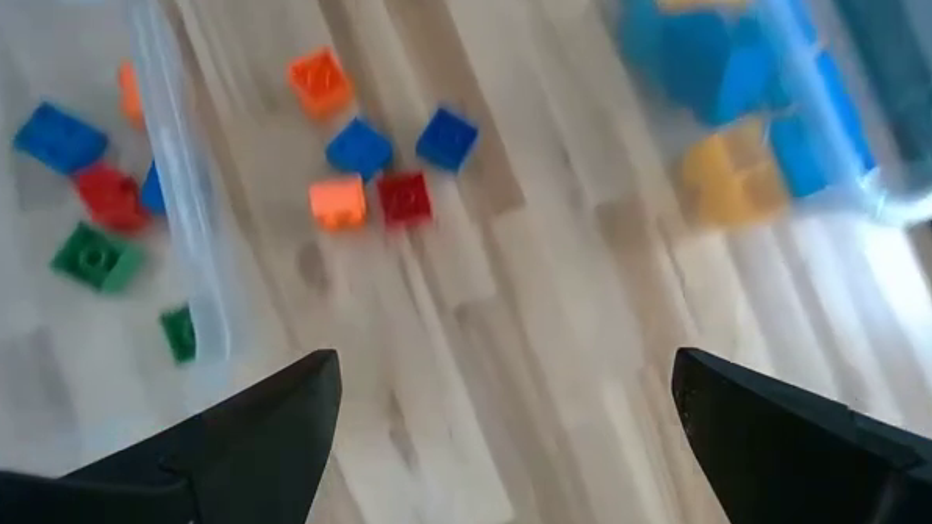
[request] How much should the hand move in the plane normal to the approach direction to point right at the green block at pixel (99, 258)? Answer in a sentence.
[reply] The sideways and vertical offset from the gripper's axis to the green block at pixel (99, 258) is 223 mm left and 33 mm down.
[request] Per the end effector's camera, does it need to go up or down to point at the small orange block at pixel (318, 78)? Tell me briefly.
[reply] Up in the wrist-cam view.
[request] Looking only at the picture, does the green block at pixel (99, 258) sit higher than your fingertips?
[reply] Yes.
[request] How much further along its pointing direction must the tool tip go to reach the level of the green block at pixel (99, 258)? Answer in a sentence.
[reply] The green block at pixel (99, 258) is 183 mm ahead.
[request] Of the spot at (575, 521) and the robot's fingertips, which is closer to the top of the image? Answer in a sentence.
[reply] The robot's fingertips are closer to the top edge than the spot at (575, 521).
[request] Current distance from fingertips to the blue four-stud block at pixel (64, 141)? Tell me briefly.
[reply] Something like 324 mm.
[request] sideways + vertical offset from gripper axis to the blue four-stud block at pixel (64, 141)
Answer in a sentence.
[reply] The in-plane displacement from the gripper axis to the blue four-stud block at pixel (64, 141) amounts to 246 mm left and 30 mm up.
